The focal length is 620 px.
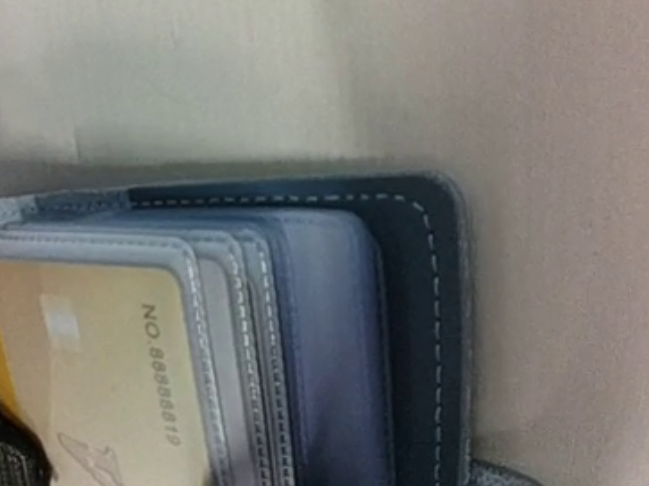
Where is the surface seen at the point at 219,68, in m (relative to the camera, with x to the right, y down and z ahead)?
(-0.016, -0.027, 0.093)

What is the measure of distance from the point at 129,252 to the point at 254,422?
3.2 centimetres

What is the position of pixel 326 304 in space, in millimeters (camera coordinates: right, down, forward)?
(0, 8, 83)

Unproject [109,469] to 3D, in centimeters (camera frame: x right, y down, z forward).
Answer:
(-3.9, 4.2, 10.4)

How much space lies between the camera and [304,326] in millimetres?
85

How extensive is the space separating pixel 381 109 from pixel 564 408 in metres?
0.045

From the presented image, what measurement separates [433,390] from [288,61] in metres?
0.050

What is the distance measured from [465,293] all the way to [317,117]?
3.1cm

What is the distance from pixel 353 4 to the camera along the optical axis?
77mm

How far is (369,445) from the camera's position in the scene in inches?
3.35

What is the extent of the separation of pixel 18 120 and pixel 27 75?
13 mm

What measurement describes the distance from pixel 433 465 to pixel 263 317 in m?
0.033

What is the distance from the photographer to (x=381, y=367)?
0.083 m

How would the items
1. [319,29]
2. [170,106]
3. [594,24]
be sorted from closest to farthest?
1. [594,24]
2. [319,29]
3. [170,106]

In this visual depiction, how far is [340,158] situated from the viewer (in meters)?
0.084

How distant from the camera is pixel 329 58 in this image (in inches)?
3.18

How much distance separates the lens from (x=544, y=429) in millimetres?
75

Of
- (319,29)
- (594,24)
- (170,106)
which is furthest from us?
(170,106)

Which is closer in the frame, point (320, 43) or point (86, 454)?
point (320, 43)

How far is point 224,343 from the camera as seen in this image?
8.7cm

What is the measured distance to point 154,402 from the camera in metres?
0.094

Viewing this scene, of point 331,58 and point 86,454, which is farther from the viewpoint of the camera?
point 86,454
